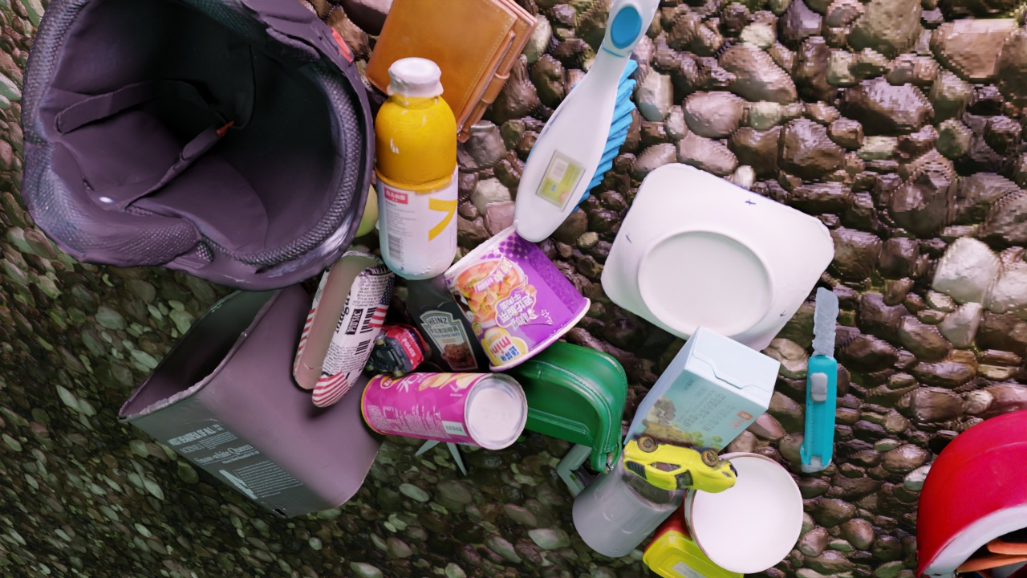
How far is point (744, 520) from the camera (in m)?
0.699
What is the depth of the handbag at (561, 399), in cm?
72.5
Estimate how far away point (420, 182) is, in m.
0.574
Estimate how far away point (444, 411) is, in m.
0.707
